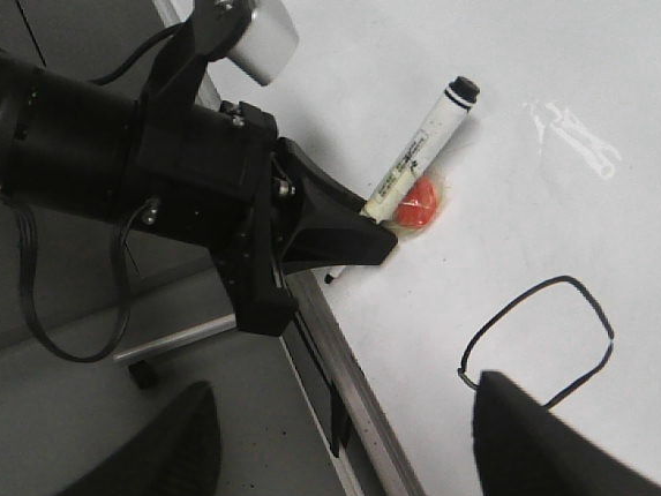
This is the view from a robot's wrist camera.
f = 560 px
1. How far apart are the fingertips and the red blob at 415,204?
7.4 inches
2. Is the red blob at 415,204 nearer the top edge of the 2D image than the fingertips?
yes
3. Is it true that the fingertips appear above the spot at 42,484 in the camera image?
yes
